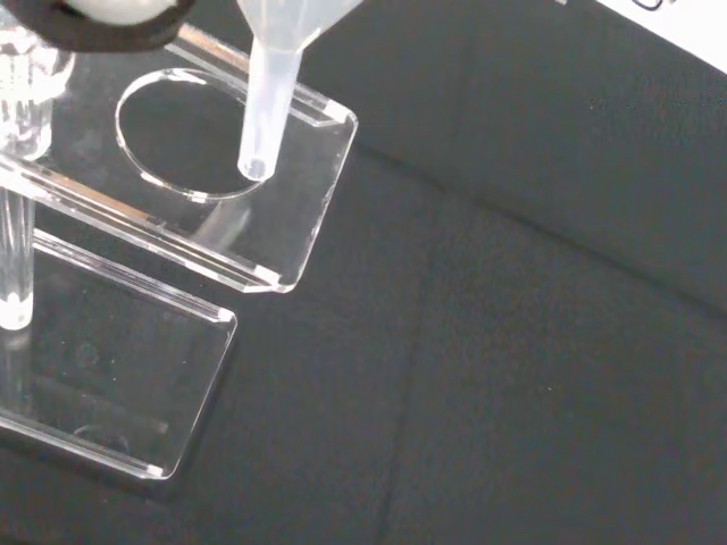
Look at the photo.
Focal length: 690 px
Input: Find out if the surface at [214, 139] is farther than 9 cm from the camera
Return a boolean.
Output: True
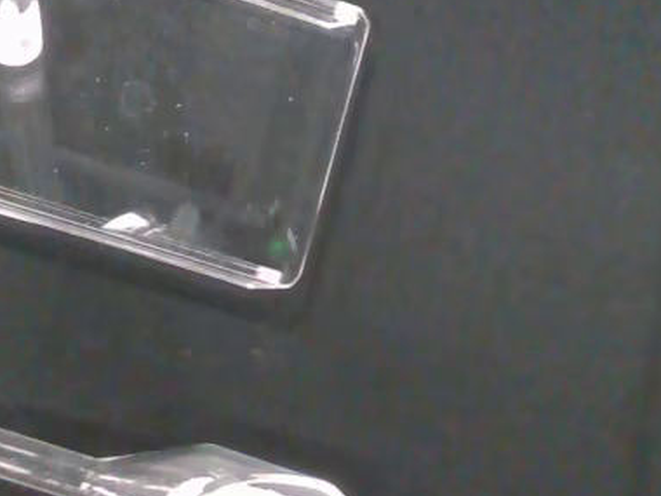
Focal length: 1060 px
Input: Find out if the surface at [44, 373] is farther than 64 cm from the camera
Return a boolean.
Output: False
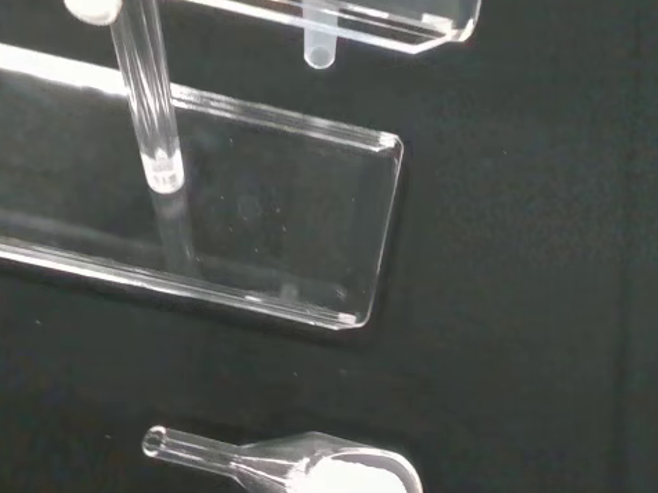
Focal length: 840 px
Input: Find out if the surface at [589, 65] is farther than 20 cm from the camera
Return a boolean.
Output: True
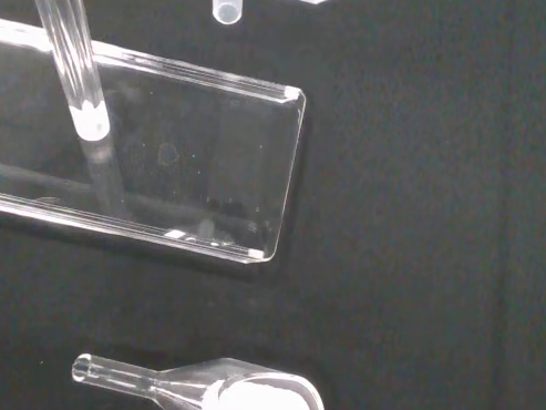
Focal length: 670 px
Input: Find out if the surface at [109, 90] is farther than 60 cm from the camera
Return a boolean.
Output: False
